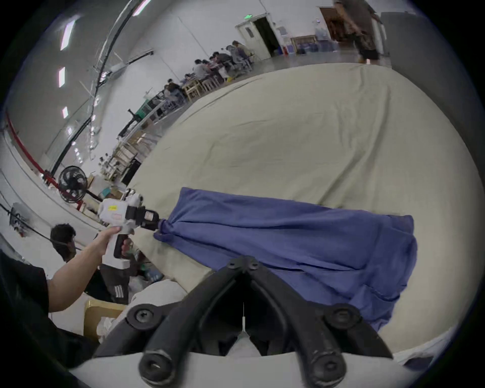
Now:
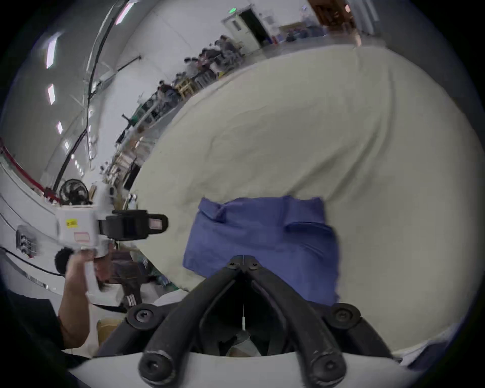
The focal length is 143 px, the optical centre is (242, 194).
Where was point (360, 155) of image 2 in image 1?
[345, 171]
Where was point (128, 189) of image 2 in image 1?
[126, 184]
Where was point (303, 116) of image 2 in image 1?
[298, 131]
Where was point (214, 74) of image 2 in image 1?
[222, 79]
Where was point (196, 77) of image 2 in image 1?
[204, 80]
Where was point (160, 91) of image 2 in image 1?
[167, 89]
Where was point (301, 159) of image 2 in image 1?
[290, 171]
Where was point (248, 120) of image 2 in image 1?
[248, 130]
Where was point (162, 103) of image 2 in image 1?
[168, 102]
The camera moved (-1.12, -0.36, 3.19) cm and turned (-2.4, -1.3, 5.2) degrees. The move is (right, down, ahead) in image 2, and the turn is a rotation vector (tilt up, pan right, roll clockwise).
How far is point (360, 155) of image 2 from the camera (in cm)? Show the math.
In image 1: (345, 171)
Lens distortion: too large to triangulate
Depth ≈ 20.6 cm
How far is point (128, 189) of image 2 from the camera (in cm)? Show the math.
In image 1: (126, 184)
Lens distortion: too large to triangulate
Depth ≈ 156.2 cm
